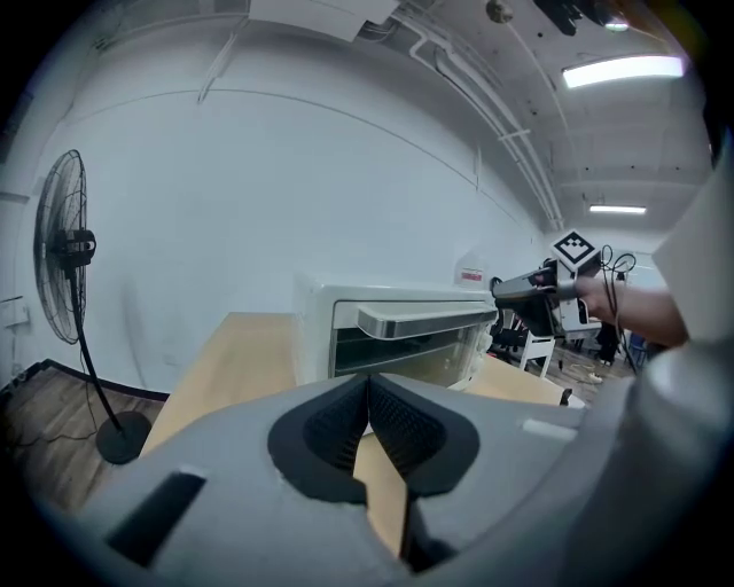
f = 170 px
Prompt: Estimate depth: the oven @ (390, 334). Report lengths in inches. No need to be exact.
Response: 7 in or so.

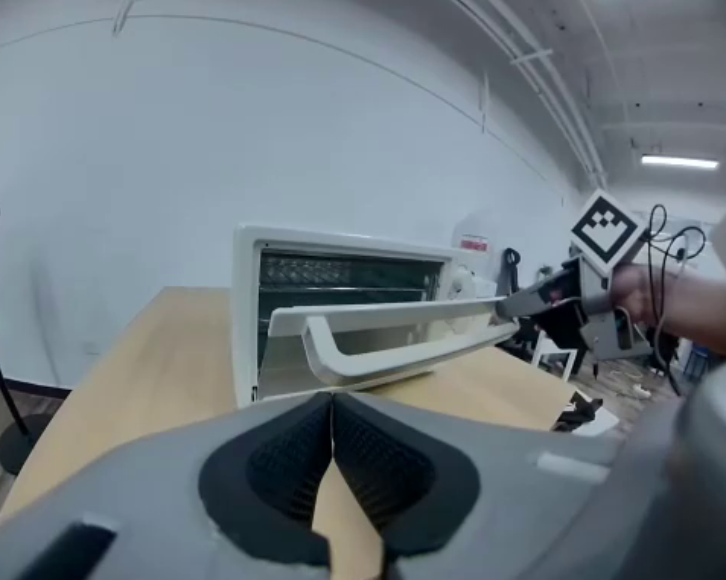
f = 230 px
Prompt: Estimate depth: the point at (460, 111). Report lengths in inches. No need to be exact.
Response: 60 in or so.

